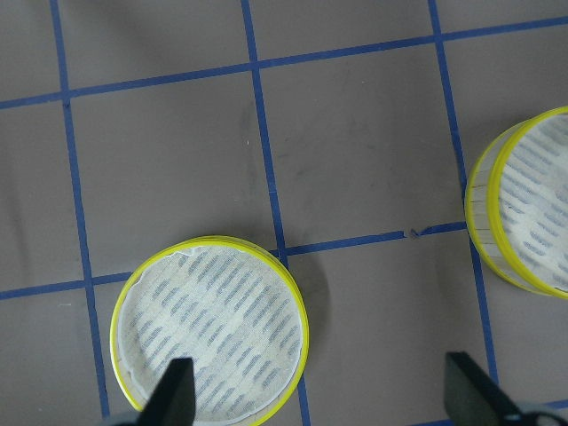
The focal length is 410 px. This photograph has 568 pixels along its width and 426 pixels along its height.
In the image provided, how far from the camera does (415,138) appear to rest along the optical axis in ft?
1.708

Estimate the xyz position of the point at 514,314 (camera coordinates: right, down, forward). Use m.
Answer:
(0.282, 0.131, 0.513)

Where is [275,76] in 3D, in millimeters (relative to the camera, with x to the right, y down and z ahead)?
(-18, -170, 523)

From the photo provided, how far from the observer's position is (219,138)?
520mm

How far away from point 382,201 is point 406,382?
22.8 cm

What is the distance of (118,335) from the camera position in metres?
0.460

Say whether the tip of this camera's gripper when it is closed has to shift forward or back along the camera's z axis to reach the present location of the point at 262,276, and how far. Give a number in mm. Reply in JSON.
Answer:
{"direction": "forward", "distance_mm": 324}

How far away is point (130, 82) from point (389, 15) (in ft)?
1.120

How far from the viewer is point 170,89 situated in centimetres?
52.2

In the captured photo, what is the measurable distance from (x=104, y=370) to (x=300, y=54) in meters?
0.468

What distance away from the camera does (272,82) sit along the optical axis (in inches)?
20.57

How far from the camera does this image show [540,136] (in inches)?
19.37

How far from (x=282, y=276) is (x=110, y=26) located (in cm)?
38.8

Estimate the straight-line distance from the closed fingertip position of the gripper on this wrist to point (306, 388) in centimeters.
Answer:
38.4

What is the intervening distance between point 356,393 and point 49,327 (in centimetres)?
39.2

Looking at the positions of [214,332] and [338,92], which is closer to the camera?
[214,332]

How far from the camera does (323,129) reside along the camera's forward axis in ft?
1.708

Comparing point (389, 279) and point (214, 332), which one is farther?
point (389, 279)

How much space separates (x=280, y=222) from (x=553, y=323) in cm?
36.5

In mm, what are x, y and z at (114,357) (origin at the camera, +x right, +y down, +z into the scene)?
(-195, 164, 457)

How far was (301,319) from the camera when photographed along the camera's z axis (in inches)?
17.72

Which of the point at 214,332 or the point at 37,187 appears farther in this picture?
the point at 37,187

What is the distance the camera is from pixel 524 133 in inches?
17.94

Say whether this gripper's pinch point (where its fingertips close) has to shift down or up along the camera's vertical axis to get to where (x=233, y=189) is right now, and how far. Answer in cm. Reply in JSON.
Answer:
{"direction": "up", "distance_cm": 8.6}

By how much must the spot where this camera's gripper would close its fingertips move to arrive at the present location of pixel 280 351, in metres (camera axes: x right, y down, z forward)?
(-0.021, 0.106, 0.322)
